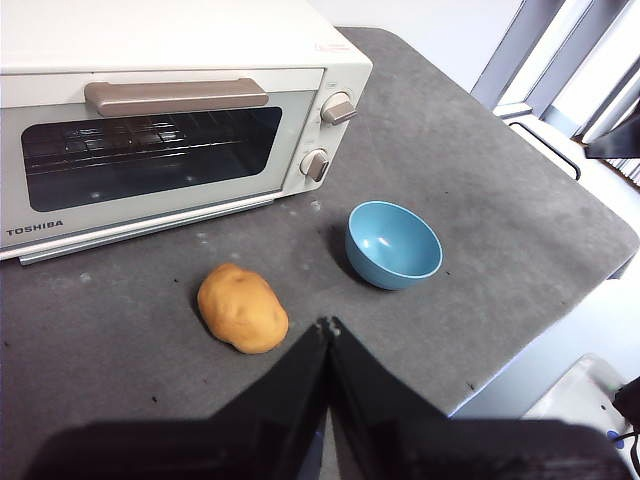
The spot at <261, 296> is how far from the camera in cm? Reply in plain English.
Estimated at 41.0 cm.

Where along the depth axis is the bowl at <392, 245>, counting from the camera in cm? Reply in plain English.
Roughly 58.1 cm from the viewpoint.

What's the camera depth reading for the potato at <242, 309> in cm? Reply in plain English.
Roughly 39.6 cm.

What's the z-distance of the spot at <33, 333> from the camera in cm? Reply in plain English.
It's about 37.4 cm away.

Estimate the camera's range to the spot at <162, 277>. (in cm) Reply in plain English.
About 45.2 cm from the camera.

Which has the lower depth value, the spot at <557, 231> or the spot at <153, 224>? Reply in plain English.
Looks like the spot at <153, 224>.

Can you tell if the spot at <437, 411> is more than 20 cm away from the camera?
no

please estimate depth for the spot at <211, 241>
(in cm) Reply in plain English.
50.6 cm, roughly.

